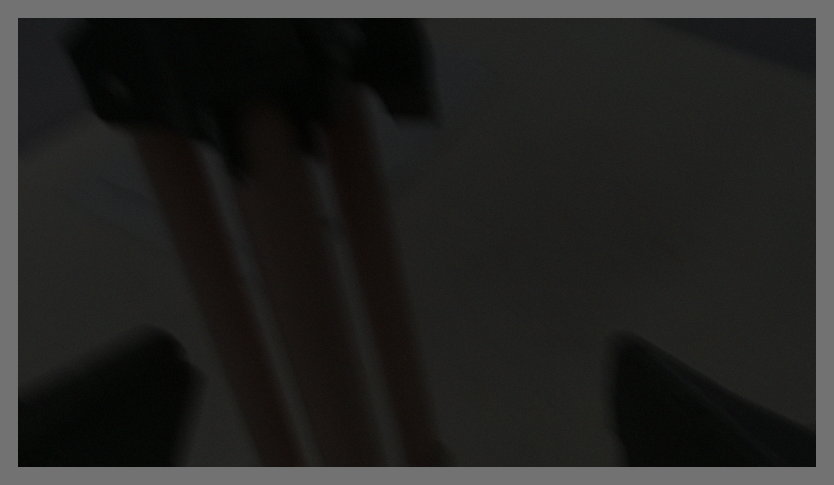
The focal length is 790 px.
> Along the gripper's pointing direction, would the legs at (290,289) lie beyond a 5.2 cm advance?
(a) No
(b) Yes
(a)
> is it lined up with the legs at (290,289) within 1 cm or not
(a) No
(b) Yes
(a)
